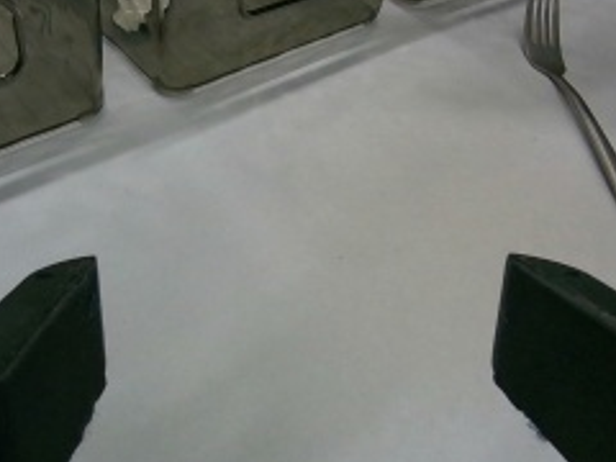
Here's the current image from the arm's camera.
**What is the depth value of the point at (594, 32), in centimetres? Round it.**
about 38 centimetres

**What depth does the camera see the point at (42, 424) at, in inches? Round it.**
about 3 inches

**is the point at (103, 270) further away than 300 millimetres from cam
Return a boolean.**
false

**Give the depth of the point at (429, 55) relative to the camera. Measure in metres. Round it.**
about 0.32 metres

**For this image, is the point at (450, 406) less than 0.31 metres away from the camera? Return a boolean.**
true

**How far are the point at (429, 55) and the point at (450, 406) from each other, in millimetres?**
about 205 millimetres

